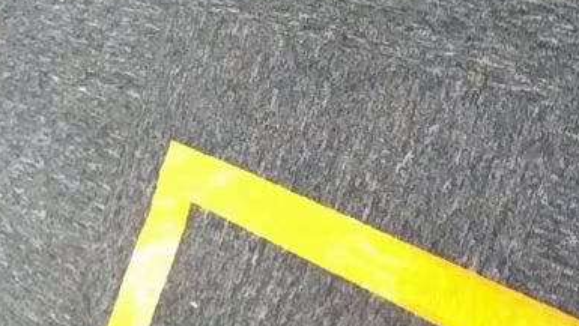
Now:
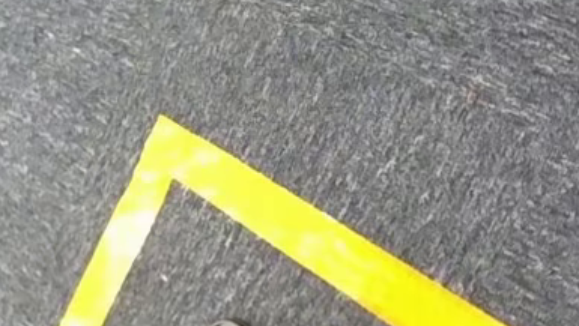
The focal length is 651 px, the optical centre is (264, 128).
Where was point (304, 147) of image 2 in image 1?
[319, 153]
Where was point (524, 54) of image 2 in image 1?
[527, 30]
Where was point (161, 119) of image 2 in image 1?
[173, 145]
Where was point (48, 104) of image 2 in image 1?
[60, 146]
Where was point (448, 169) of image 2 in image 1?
[467, 154]
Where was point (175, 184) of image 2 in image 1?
[194, 207]
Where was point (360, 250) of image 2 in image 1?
[388, 248]
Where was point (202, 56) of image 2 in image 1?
[206, 77]
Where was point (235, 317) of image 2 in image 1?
out of view
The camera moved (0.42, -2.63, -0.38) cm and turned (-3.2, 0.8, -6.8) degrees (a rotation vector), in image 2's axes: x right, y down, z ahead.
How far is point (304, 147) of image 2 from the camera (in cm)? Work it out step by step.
Match in image 1: (319, 153)
Lens distortion: small
Corrected for the turn = (319, 153) rotated by (3.2, -0.8, 6.8) degrees = (309, 122)
Parallax in y = 122 - 147 = -25 px
Pixels from centre = 122 - 128 = -6 px
Depth = (focal length * move down - pixels from centre * move ahead) / parallax = (651 * (-2.63) - (-6) * (-0.38)) / (-25) = (-1712.13 - 2.28) / (-25) = -1714.41 / (-25) = 68.6 cm
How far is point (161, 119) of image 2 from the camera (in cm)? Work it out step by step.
Match in image 1: (173, 145)
Lens distortion: small
Corrected for the turn = (173, 145) rotated by (3.2, -0.8, 6.8) degrees = (164, 97)
Parallax in y = 97 - 119 = -22 px
Pixels from centre = 97 - 128 = -31 px
Depth = (focal length * move down - pixels from centre * move ahead) / parallax = (651 * (-2.63) - (-31) * (-0.38)) / (-22) = (-1712.13 - 11.78) / (-22) = -1723.91 / (-22) = 78.4 cm
